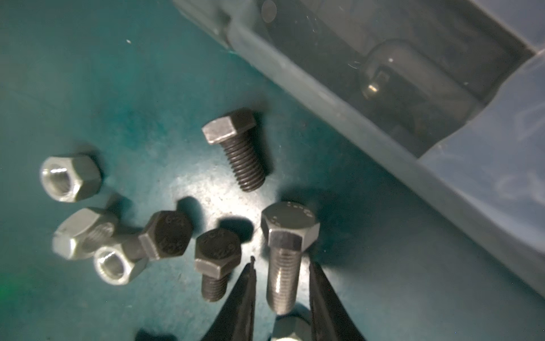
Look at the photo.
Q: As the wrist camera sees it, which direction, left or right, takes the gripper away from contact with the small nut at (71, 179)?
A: right
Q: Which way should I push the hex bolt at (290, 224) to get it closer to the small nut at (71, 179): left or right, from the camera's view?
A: left
